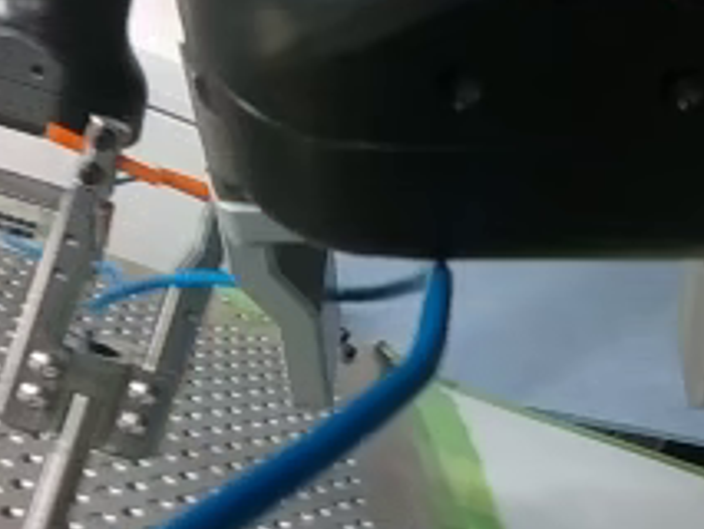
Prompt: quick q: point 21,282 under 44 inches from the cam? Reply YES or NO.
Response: YES

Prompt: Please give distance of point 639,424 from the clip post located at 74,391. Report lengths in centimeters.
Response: Roughly 62.5 centimeters in a straight line.

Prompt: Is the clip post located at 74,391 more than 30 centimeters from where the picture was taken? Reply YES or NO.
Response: NO

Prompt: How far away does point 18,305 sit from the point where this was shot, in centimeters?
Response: 53.3 centimeters from the camera.

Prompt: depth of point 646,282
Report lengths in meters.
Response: The camera is 0.990 meters from point 646,282.

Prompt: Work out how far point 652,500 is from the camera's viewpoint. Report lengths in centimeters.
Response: 64.1 centimeters, roughly.

